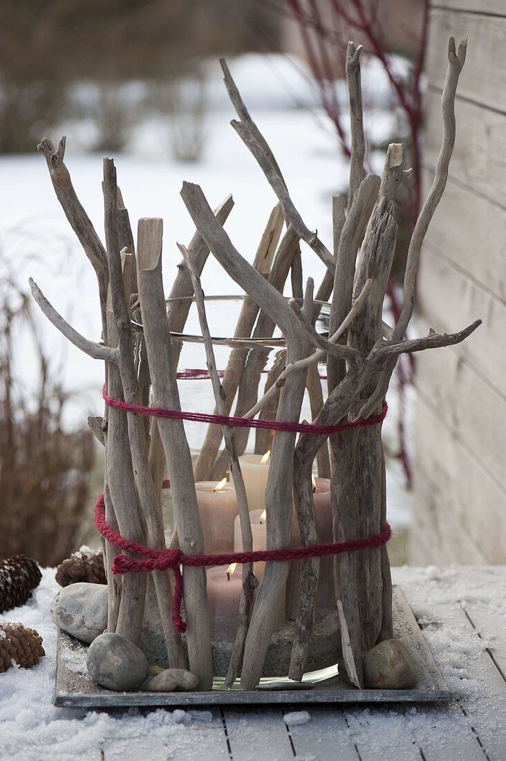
Input: From this vantage point, how far off is the cream pillar candle located at (259,545)?
Output: Estimated at 1.5 meters.
Input: Which thing is bigger actually, the cream pillar candle located at (259,545) or the driftwood stick located at (364,441)?
Output: The driftwood stick wins.
Input: Give the depth of the lit candle located at (323,562) relative to the camera.
Output: Somewhere near 1.5 meters.
Input: Tell me the width of the bundle of driftwood sticks in the real world.
Output: Around 0.5 meters across.
